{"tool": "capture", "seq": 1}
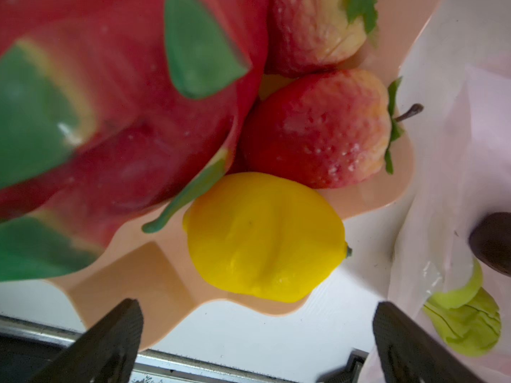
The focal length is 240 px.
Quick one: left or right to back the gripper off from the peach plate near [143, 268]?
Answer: Right
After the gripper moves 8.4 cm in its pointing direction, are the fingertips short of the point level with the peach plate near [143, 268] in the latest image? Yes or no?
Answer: No
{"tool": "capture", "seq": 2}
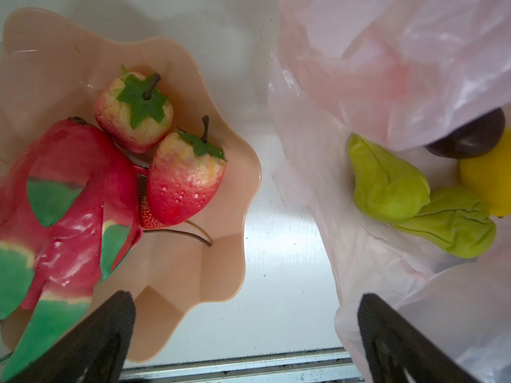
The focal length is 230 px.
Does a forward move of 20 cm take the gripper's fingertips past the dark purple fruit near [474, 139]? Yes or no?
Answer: Yes
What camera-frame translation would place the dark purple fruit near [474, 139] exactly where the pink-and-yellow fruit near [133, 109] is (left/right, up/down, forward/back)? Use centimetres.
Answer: 28.6 cm to the left / 1.1 cm up / 5.4 cm back
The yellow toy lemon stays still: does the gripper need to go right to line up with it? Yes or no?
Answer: Yes
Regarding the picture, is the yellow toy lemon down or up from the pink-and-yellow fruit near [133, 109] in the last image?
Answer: Down
